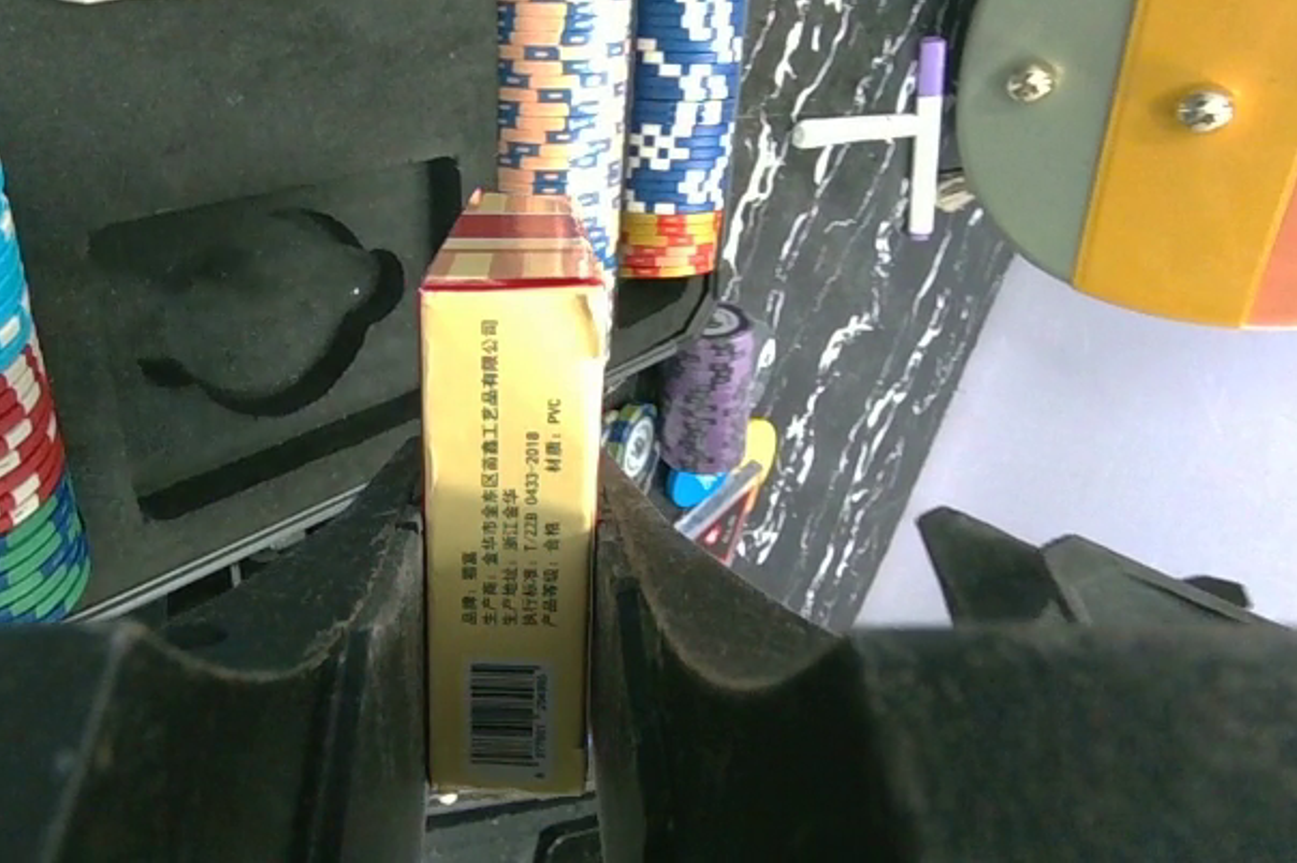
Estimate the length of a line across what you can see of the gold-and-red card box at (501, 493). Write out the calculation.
Real size ~ 1.9 cm
Edges: (425, 495), (597, 492)
Size in pixels = sqrt((597 - 425)**2 + (495 - 492)**2) = 172 px
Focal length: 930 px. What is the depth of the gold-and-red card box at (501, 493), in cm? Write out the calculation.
Distance = focal length * real size / size in pixels = 930 * 1.9 / 172 = 10.3 cm
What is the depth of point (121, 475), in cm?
19.0
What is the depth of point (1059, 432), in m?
0.72
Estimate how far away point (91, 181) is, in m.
0.17
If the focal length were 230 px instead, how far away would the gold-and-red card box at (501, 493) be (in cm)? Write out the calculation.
Distance = focal length * real size / size in pixels = 230 * 1.9 / 172 = 2.5 cm
